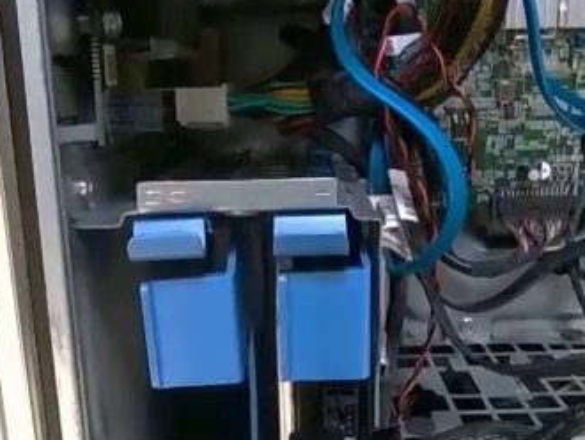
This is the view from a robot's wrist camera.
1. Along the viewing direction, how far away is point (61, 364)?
0.148 meters
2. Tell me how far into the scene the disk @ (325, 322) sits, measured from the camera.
0.159 meters
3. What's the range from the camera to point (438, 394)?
0.261 meters
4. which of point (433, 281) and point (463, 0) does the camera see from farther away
Point (433, 281)
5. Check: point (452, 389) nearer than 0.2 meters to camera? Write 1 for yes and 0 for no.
0
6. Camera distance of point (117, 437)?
0.191 meters
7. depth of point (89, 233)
0.160 meters
